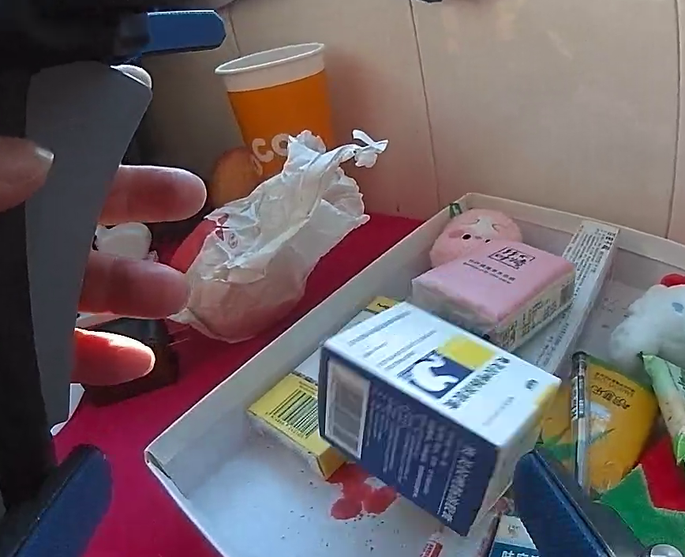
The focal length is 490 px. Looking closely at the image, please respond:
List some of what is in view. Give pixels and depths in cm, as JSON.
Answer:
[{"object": "white tray", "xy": [238, 514], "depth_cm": 21.8}]

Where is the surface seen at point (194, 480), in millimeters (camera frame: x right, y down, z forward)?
(-77, 105, 231)

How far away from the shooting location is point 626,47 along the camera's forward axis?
0.840 feet

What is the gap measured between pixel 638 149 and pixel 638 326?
141mm

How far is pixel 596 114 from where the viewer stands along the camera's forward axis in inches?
11.64

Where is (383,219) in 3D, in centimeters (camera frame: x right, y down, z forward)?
(3.8, -5.5, 45.2)

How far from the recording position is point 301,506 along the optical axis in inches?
8.55

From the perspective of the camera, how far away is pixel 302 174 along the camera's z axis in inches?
10.08

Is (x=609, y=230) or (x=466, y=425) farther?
(x=609, y=230)

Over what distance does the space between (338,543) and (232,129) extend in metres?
0.439

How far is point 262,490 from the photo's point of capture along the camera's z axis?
229 millimetres

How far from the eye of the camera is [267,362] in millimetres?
261

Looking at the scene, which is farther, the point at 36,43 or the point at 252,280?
the point at 252,280

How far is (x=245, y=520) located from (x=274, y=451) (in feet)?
0.143

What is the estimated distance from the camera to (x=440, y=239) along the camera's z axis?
1.077 ft

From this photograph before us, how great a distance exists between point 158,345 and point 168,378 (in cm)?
2.6

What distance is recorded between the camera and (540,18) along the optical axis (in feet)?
0.924

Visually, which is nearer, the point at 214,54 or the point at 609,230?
the point at 609,230
